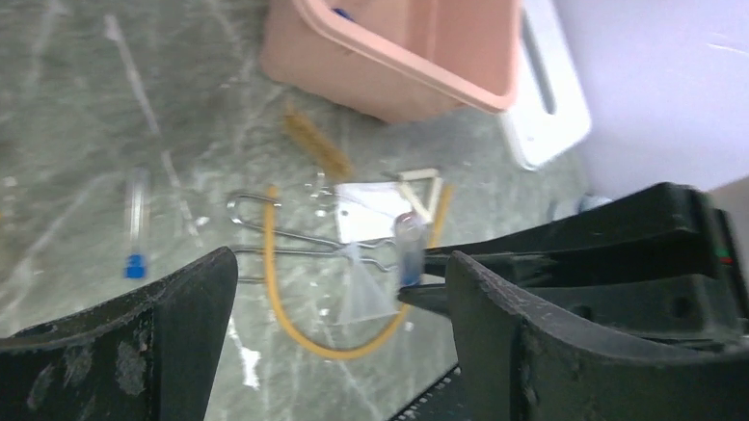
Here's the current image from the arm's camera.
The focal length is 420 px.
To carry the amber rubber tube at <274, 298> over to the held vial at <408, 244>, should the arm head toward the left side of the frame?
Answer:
No.
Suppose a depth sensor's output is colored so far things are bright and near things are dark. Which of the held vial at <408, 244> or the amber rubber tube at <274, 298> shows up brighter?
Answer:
The amber rubber tube.
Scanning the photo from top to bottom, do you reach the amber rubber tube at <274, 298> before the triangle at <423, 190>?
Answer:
No.
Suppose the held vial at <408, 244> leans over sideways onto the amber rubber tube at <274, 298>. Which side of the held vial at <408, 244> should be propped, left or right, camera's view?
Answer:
Left.
